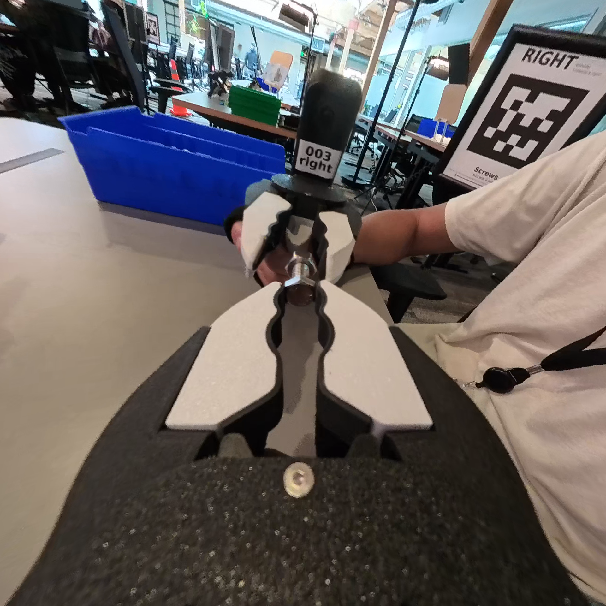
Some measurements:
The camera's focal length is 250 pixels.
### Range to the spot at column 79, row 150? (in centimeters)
33.3 cm

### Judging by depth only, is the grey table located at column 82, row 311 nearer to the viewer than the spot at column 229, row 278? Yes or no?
Yes

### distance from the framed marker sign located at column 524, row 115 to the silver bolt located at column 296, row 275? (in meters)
0.770 m

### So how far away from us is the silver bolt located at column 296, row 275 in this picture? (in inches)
5.4 in

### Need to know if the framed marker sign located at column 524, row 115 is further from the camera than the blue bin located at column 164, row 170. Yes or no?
Yes

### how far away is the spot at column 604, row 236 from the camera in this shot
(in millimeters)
267 mm

